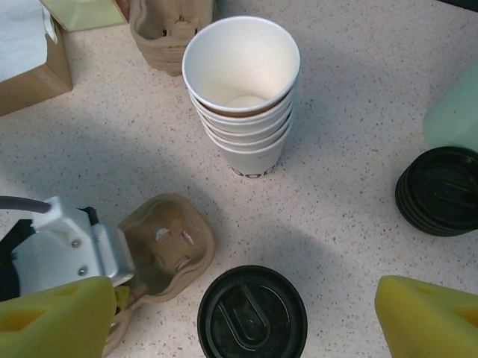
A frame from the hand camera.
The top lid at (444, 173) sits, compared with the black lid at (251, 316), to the right in the photo.
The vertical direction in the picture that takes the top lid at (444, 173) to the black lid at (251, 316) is down.
